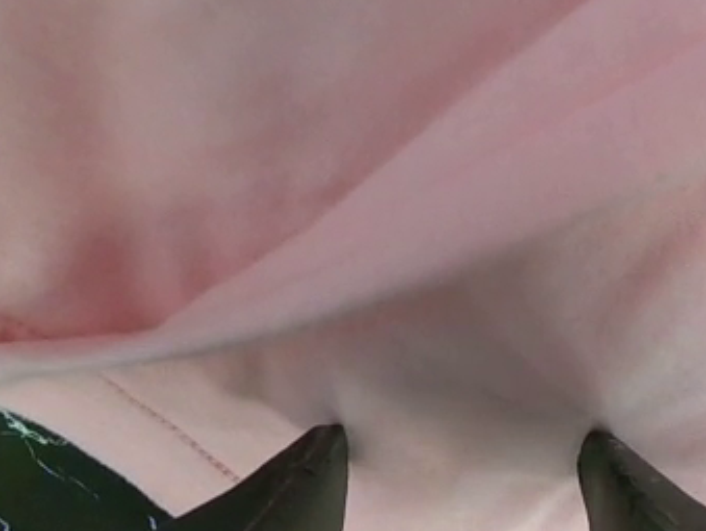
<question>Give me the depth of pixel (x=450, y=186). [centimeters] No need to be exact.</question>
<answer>Around 12 centimeters</answer>
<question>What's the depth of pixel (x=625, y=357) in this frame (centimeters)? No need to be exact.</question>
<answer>Around 12 centimeters</answer>
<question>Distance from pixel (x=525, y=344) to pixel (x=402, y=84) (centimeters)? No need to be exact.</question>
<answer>Around 4 centimeters</answer>
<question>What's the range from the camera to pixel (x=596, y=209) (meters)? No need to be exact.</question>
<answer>Around 0.11 meters</answer>
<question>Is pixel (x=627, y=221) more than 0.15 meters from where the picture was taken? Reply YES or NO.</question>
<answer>NO</answer>
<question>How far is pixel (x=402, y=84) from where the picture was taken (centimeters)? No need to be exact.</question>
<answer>Around 12 centimeters</answer>
